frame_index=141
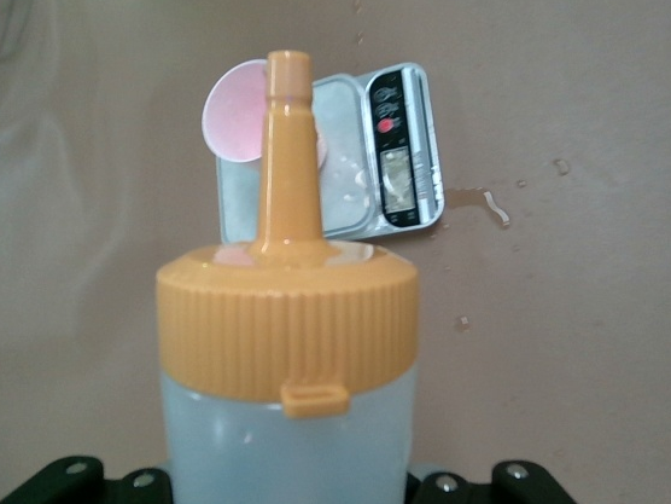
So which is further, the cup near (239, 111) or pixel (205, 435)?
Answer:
The more distant is the cup near (239, 111).
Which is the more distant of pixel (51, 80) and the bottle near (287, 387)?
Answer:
Farther: pixel (51, 80)
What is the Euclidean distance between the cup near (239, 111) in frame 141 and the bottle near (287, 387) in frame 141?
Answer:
That's roughly 30.4 cm.
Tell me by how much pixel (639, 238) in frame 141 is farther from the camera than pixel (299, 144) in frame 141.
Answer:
Roughly 23.9 cm.
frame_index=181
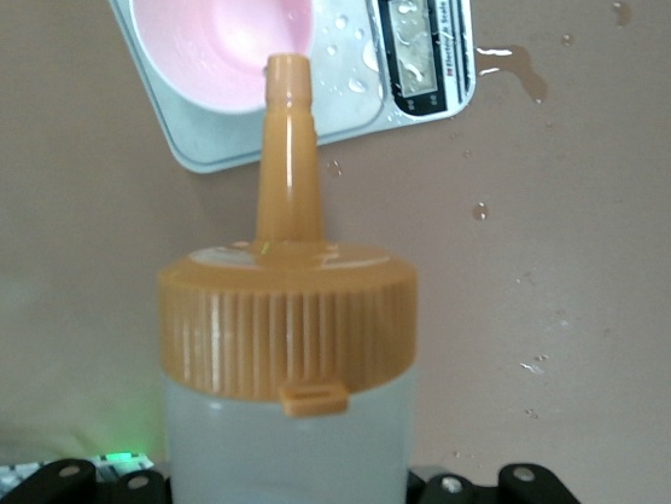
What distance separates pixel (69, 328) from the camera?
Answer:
42.6 cm.
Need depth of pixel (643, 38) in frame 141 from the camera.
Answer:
The camera is 36.0 cm from pixel (643, 38) in frame 141.
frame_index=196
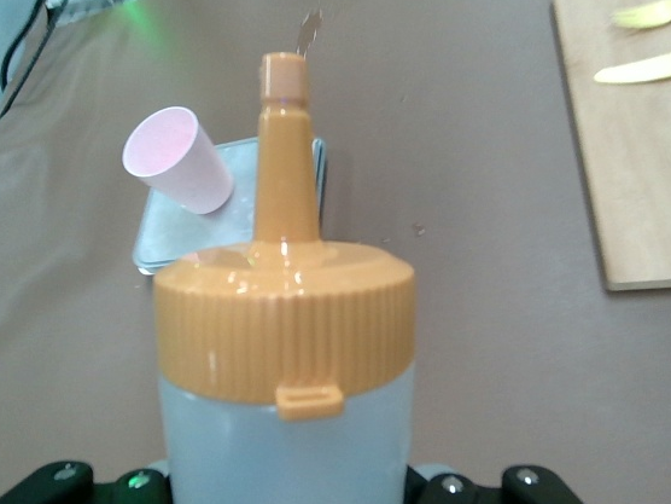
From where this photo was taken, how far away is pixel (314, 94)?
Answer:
Pixel (314, 94) sits about 54.8 cm away.
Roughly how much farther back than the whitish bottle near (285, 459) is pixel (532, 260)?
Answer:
29.9 cm behind.
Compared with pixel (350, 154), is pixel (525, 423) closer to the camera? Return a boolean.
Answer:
true
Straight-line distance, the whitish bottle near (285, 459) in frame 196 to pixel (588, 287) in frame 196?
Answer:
That's roughly 34.2 cm.
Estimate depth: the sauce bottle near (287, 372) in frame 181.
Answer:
8.0 cm from the camera.
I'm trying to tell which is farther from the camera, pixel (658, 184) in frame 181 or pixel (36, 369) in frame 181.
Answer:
Pixel (36, 369) in frame 181, it's more distant.
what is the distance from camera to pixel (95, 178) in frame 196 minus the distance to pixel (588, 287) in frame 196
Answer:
26.6 cm more distance.
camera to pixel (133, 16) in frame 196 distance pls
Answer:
Approximately 76.9 cm.
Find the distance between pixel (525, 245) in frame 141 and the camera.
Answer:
Around 36.5 cm.
